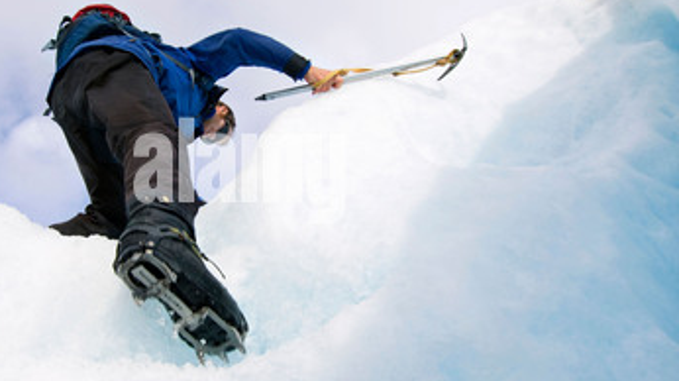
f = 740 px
How long would the blue jacket be if I held it up to a ruler? (Unit: feet) Number only.
2.7
How long is the ice axe physically? (Unit: feet) Number only.
2.3
How far off is the blue jacket from whoever took this picture? (Unit: feet) Number only.
7.9
Of the black pant and the ice axe, which one is farther from the camera?
ice axe
What depth does the camera see the backpack at? (Unit: feet) Number only.
7.1
what's the real distance the blue jacket at (195, 63) to the backpack at (93, 30)
(Unit: feet) Number only.
1.3
